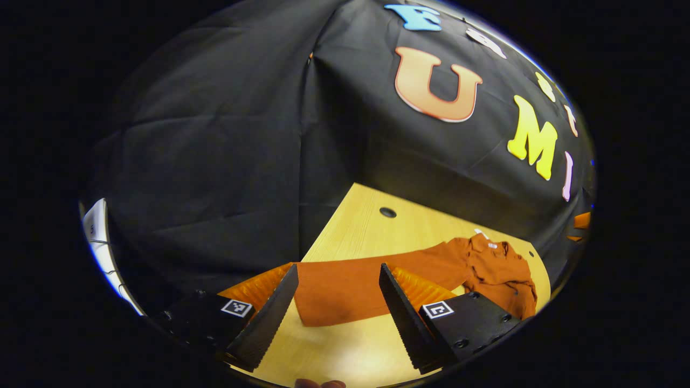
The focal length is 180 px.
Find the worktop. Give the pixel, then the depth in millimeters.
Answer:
(366,226), 392 millimeters

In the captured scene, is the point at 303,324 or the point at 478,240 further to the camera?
the point at 478,240

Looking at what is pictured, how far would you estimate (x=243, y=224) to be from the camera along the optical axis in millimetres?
498

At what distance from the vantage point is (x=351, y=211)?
1.430ft

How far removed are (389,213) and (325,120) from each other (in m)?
0.385

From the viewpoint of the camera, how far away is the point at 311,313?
0.173 m

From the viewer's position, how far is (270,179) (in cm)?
50.2

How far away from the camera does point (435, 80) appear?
35.3 centimetres

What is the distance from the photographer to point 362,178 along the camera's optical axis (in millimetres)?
615

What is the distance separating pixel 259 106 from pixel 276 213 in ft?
1.298

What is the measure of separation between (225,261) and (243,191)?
31.9 cm

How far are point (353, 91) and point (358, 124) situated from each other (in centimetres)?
12.4

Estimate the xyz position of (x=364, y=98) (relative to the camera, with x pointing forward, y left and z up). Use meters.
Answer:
(0.435, -0.061, 0.338)

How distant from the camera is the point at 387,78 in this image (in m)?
0.390

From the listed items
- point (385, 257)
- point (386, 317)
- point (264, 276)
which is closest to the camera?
point (264, 276)

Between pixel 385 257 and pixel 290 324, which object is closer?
pixel 290 324

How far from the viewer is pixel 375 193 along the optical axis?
58.9 cm

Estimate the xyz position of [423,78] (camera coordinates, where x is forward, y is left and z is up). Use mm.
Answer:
(361, -246, 415)
